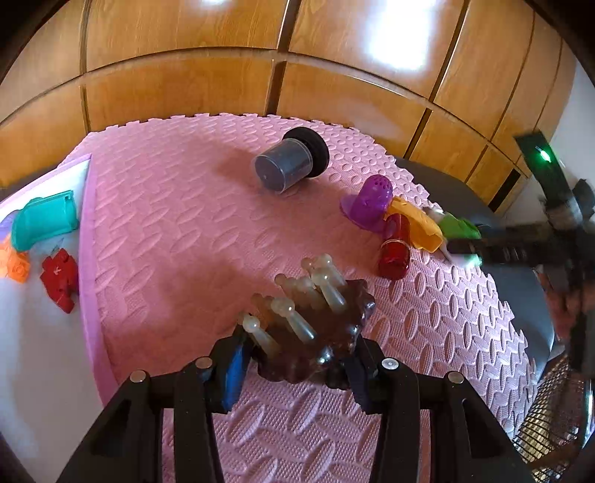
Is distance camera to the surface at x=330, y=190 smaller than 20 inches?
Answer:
yes
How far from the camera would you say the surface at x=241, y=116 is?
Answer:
roughly 34.2 centimeters
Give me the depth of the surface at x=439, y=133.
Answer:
roughly 47.4 centimeters
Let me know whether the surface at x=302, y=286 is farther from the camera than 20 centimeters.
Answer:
no
